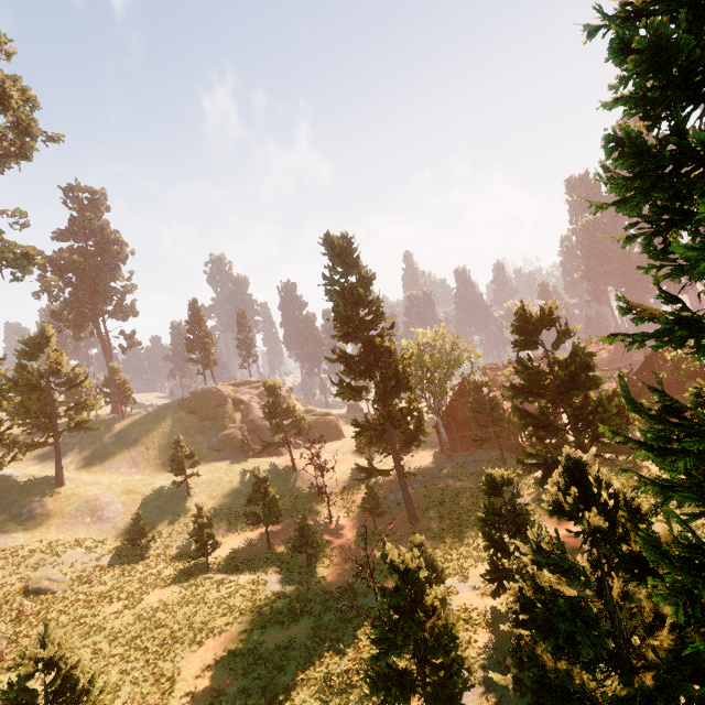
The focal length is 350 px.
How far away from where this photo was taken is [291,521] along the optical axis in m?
32.6

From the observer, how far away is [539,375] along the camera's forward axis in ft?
70.3

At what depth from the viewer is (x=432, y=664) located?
1030cm

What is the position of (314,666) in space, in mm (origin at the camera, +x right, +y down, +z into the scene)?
(-1601, 13250, 14852)

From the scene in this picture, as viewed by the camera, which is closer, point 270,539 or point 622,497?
point 622,497

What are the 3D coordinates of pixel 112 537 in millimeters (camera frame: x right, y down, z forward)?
(-20486, 15777, 30141)

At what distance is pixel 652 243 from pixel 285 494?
3743cm

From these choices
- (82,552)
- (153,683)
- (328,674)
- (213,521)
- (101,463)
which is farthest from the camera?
(101,463)

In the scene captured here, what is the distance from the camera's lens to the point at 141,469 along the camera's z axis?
43938mm

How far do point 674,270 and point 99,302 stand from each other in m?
74.4

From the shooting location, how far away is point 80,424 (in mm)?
35406

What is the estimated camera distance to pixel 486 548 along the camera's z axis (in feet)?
50.0

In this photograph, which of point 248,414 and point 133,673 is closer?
point 133,673

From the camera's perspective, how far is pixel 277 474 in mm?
41375

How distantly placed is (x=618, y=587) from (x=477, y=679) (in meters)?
8.93

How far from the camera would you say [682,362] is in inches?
1287

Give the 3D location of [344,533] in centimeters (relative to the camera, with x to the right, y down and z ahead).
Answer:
(-68, 1500, 2919)

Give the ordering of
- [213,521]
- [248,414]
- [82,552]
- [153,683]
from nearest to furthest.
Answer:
[153,683] < [82,552] < [213,521] < [248,414]

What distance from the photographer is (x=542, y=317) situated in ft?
70.1

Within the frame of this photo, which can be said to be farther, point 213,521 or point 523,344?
point 213,521

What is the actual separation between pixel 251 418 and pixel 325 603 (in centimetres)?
3624

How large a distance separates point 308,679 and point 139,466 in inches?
1543

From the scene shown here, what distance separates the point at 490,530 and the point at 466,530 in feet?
38.8
